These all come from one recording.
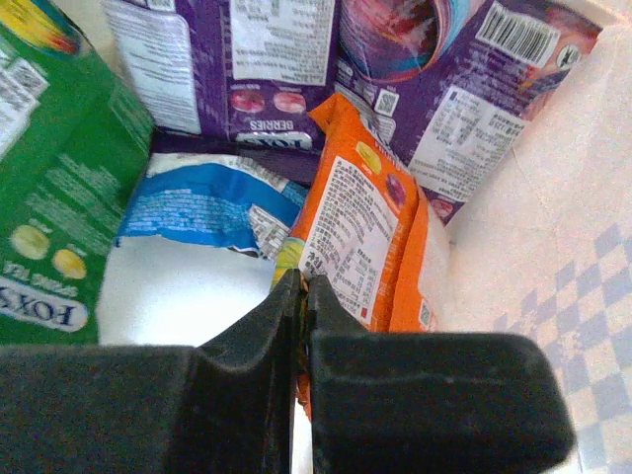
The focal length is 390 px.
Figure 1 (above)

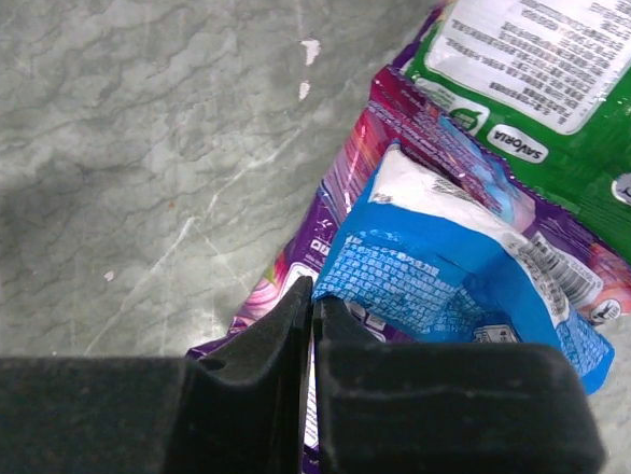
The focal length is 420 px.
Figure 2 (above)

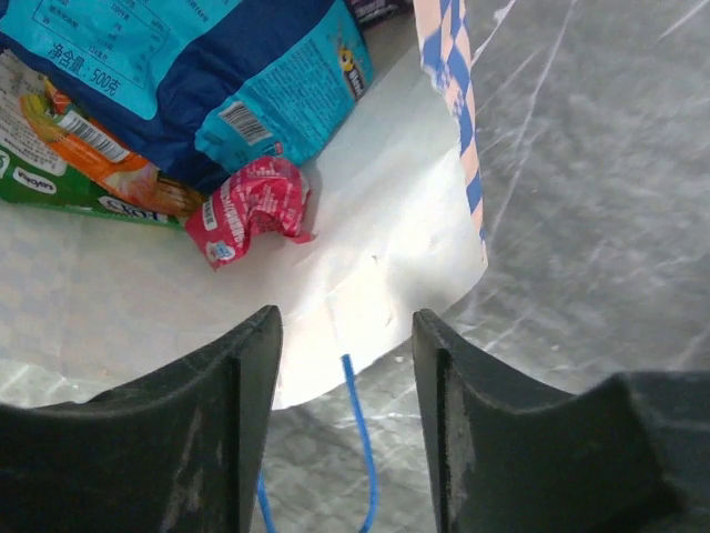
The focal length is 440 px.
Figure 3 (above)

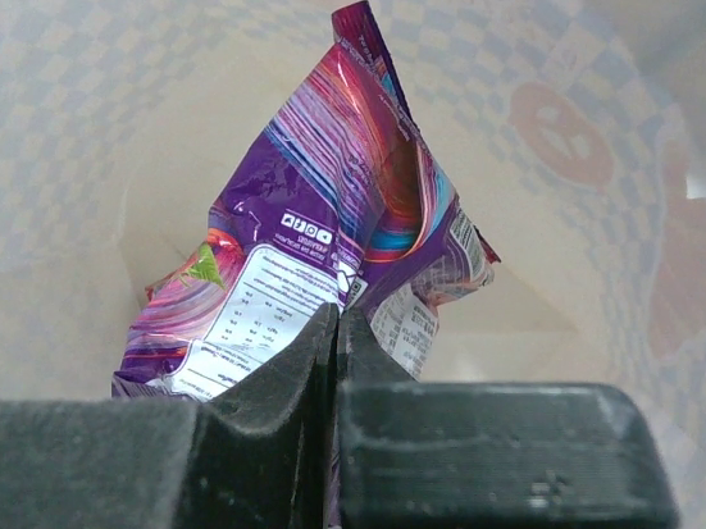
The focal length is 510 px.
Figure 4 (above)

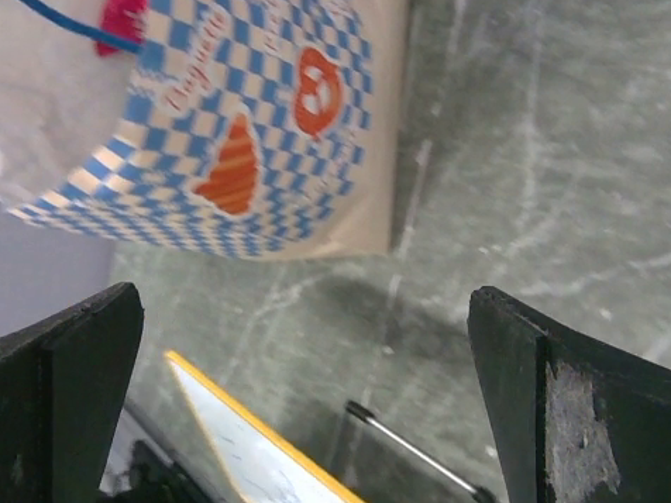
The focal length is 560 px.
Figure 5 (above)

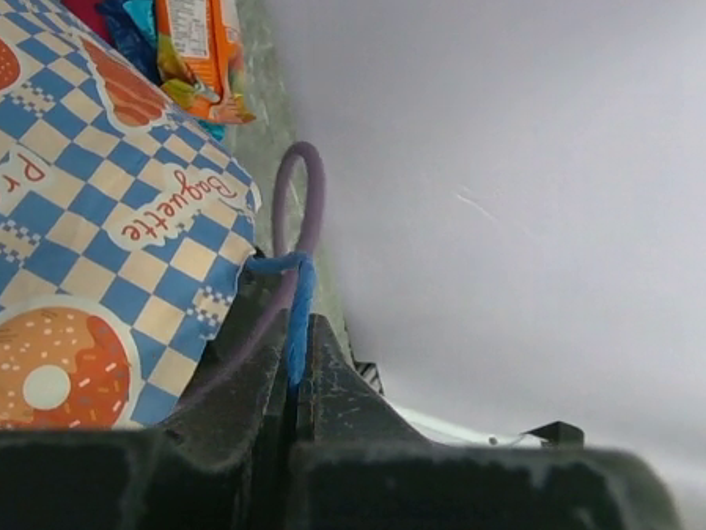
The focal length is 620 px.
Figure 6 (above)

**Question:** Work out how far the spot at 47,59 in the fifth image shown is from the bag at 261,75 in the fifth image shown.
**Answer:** Roughly 26.7cm.

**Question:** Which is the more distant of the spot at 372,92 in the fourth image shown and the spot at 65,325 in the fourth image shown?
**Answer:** The spot at 65,325 in the fourth image shown.

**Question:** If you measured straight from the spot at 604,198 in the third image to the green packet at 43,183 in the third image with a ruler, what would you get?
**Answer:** Roughly 34.6cm.

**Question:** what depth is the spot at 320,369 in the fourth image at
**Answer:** Roughly 9.5cm.

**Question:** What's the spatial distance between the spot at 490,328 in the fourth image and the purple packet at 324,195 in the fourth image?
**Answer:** Roughly 24.1cm.

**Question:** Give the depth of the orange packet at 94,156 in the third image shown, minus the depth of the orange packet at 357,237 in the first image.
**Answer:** 8.0cm.

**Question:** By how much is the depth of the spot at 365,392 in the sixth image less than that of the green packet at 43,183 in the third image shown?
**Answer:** 15.9cm.

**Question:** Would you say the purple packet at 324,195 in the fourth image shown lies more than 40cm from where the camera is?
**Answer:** No.

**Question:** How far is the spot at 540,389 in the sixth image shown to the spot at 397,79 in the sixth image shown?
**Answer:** Roughly 47.5cm.

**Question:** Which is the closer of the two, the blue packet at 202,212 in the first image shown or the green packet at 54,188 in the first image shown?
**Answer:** The green packet.

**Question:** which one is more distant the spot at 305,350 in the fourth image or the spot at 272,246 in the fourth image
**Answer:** The spot at 272,246 in the fourth image.

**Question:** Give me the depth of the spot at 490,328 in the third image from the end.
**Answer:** Roughly 35.7cm.

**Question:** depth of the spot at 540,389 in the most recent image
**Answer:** Roughly 88.9cm.

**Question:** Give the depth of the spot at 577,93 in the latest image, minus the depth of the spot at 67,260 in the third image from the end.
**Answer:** 36.8cm.

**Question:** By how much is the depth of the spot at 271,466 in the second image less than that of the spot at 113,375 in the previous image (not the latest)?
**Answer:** 5.5cm.

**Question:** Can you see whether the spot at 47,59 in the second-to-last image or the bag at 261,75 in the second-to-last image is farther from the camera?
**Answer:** The spot at 47,59 in the second-to-last image.

